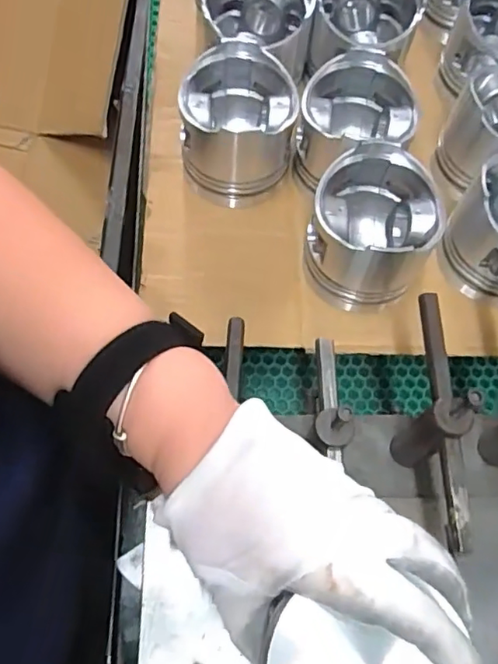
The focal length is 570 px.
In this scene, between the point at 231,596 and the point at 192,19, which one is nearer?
the point at 231,596

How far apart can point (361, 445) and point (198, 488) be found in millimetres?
157

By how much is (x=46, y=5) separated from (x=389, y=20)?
59.24 inches

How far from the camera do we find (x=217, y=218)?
47.7cm

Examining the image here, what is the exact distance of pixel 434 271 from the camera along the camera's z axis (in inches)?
17.49

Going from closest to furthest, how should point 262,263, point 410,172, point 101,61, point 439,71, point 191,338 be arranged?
point 191,338, point 410,172, point 262,263, point 439,71, point 101,61

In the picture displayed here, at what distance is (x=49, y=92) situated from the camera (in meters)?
1.855

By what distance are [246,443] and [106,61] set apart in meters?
1.786

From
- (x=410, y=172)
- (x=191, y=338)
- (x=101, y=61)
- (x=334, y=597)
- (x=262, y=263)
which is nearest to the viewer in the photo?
(x=334, y=597)

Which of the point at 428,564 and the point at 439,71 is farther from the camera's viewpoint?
the point at 439,71

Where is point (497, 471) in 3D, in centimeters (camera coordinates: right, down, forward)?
(16.5, 9.3, 37.7)

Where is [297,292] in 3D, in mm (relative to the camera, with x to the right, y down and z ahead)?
(37, -30, 437)

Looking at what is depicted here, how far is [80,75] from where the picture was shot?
1.801 m

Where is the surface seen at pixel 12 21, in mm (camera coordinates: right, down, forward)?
(-717, -939, 1715)

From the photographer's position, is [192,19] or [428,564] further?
[192,19]

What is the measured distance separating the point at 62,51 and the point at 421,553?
1905mm

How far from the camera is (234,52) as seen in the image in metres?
0.438

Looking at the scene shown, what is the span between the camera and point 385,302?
0.432 meters

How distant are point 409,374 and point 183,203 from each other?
0.842 feet

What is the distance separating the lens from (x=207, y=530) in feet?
0.818

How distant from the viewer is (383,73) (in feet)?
1.471

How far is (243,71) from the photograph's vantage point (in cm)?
45.9

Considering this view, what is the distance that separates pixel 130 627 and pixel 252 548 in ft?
0.796
